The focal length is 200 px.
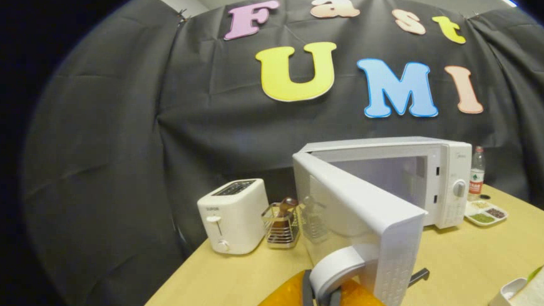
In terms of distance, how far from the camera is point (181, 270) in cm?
41.3

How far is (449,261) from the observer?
0.754ft

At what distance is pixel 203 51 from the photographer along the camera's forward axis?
2.805 ft

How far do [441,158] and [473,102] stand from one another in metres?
0.706

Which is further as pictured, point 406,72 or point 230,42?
point 230,42

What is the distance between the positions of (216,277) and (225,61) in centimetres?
92.7

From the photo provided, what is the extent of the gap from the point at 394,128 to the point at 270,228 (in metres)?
0.641

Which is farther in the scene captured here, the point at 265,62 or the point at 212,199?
the point at 265,62

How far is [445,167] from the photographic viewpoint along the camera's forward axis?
1.092 feet

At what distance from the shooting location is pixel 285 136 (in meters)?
0.778

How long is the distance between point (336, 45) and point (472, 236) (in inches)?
37.35

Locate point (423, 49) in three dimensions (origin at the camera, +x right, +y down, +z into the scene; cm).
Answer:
(67.4, -63.8, 64.9)

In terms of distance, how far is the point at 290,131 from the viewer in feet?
2.541

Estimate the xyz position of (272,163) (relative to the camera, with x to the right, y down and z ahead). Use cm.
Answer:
(-0.1, 4.7, 79.0)

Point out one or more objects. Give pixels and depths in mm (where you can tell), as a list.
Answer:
- toaster (232, 216): 460 mm
- wire rack (282, 229)
- bottle (476, 171): 422 mm
- microwave door (363, 216): 102 mm
- table (210, 291): 320 mm
- door handle (337, 267): 100 mm

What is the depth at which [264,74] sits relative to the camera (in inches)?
31.14

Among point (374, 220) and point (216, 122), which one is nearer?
point (374, 220)

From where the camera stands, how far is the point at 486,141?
55.6cm
